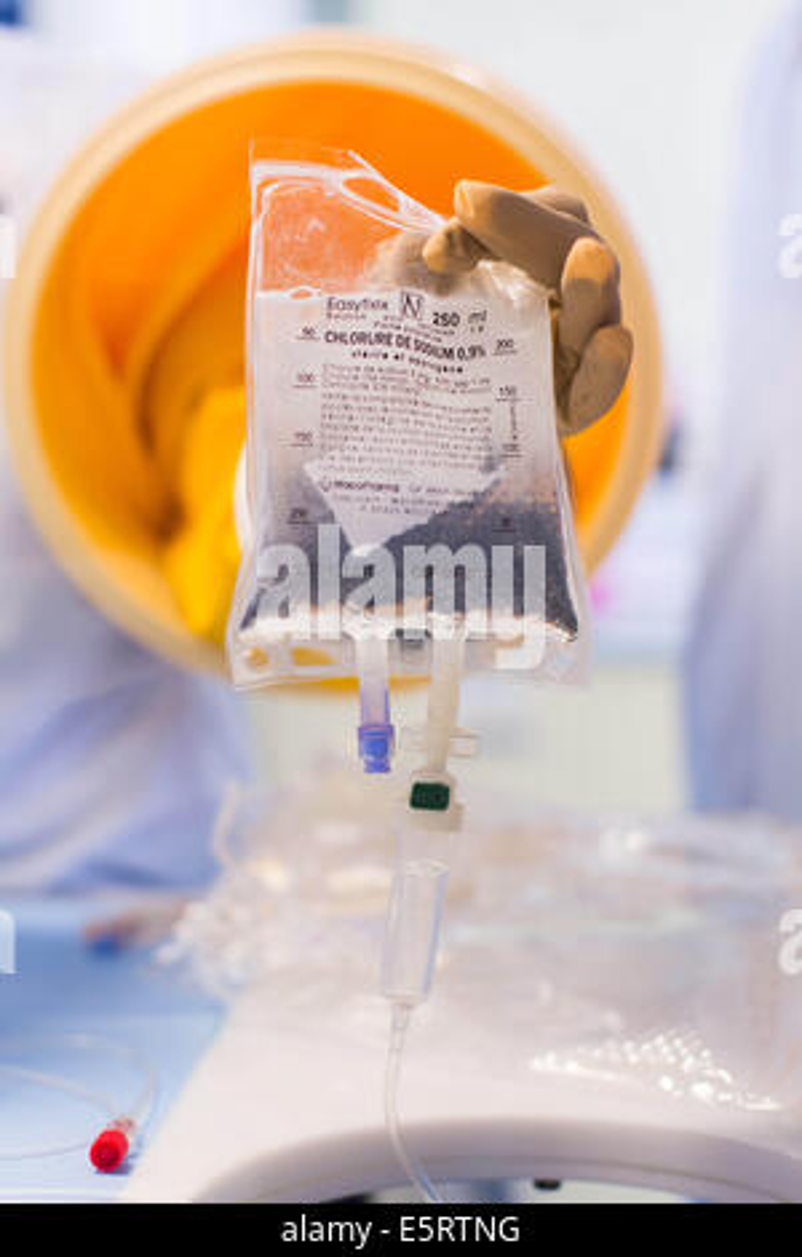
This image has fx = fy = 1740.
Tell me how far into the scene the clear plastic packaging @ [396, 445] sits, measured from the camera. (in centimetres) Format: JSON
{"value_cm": 62.9}

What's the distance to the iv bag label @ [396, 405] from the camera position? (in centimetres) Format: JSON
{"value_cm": 63.0}

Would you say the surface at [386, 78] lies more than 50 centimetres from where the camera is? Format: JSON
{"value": true}

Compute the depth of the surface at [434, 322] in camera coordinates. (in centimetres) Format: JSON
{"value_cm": 63.7}

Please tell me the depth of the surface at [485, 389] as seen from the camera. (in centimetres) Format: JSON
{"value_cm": 63.6}

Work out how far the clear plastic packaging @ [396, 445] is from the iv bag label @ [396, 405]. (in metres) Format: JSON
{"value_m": 0.015}

